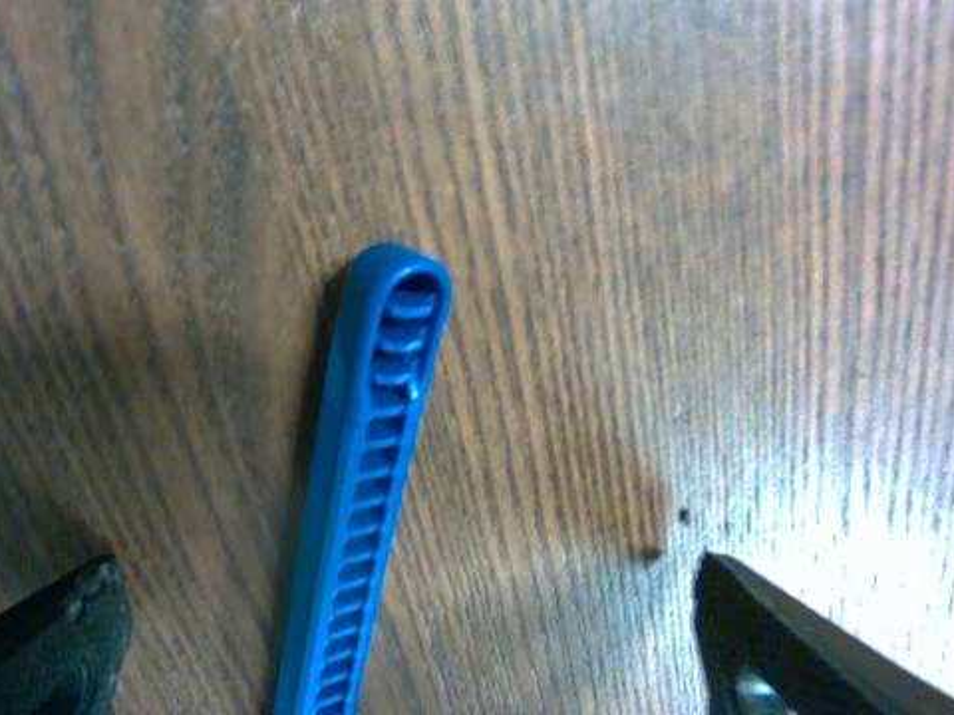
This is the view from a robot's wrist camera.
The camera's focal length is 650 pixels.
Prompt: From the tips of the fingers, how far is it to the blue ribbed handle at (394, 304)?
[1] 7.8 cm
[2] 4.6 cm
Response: [2] 4.6 cm

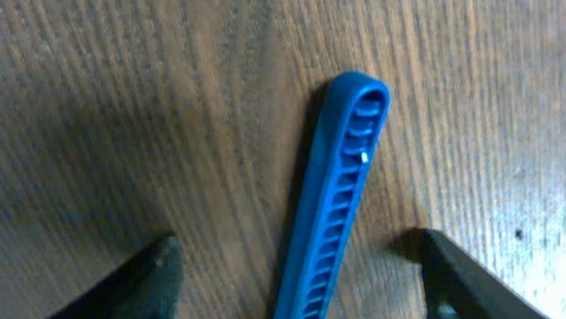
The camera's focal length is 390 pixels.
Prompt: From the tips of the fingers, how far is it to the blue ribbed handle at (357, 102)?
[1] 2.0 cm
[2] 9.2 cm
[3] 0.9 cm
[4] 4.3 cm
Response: [4] 4.3 cm

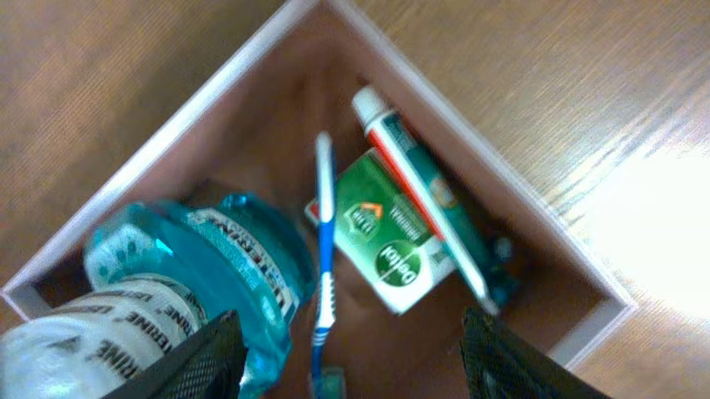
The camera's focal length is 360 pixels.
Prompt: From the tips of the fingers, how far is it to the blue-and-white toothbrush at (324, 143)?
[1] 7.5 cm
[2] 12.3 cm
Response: [2] 12.3 cm

